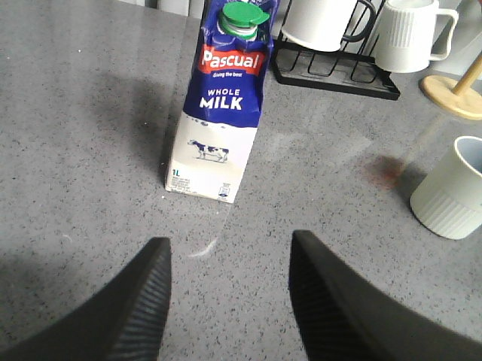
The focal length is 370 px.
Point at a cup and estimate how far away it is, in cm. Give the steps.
Position in the image: (446, 202)
Endpoints: (445, 153), (445, 237)
Apparent size = 237 - 153 = 84 px
True size: about 9.7 cm
Depth = focal length * true size / apparent size = 370 * 9.7 / 84 = 42.7 cm
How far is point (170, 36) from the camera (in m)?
0.624
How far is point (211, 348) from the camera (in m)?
0.285
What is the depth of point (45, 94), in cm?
44.4
